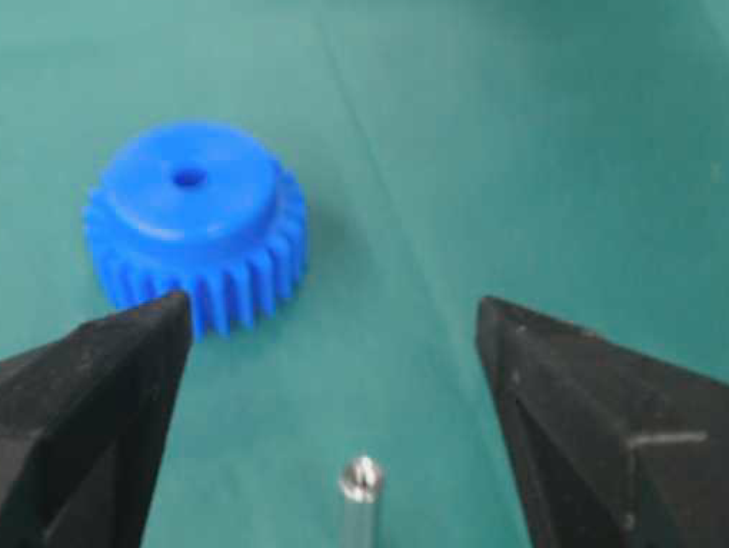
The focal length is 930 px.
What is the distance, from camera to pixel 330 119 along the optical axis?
414mm

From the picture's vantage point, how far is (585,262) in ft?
1.182

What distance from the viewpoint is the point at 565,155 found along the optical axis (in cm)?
40.2

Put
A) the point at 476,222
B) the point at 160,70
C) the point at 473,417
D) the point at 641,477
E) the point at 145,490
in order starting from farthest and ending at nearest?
the point at 160,70, the point at 476,222, the point at 473,417, the point at 145,490, the point at 641,477

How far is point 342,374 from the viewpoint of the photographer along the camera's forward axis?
323 millimetres

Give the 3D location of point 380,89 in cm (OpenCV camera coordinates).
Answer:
(0.8, -8.5, 42.9)

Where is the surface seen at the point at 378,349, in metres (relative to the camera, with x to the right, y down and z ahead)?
(0.005, 0.027, 0.330)

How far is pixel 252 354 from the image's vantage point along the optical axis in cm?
32.8

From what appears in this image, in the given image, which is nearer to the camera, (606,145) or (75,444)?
(75,444)

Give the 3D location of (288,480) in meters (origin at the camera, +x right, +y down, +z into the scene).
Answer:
(-0.024, 0.066, 0.295)

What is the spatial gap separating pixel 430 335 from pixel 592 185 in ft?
0.352

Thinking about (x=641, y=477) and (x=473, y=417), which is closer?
(x=641, y=477)

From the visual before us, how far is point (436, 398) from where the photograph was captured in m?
0.317

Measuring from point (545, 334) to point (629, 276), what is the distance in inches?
9.32

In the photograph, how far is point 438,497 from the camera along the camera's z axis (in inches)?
11.51

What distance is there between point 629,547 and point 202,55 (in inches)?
15.07

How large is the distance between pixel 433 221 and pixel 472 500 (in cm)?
12.3

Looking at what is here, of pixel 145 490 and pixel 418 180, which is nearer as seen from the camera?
pixel 145 490

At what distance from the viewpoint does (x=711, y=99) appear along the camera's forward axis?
0.429 metres

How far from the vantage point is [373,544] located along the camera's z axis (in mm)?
269

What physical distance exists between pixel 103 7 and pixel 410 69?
16.1 centimetres

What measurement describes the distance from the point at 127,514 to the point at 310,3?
388 mm

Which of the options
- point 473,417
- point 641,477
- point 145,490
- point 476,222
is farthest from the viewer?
point 476,222
